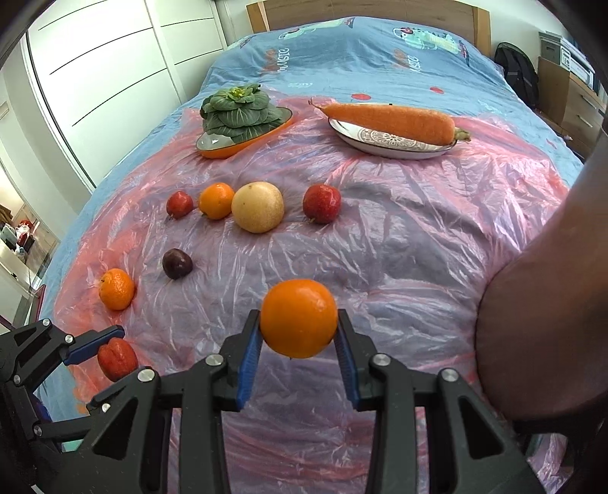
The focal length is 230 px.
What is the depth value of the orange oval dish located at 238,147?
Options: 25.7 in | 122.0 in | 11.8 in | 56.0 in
11.8 in
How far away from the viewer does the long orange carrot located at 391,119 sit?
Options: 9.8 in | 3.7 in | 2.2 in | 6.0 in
9.8 in
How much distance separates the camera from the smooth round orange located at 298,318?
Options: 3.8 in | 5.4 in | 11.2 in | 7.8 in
3.8 in
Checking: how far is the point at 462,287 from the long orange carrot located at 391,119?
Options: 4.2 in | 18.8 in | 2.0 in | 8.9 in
8.9 in
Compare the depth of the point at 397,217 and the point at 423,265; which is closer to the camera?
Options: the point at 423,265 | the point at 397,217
the point at 423,265
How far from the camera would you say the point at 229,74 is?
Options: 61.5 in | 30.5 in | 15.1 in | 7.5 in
30.5 in
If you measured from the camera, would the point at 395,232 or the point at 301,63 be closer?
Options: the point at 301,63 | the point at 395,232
the point at 395,232
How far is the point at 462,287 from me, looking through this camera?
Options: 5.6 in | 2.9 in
5.6 in
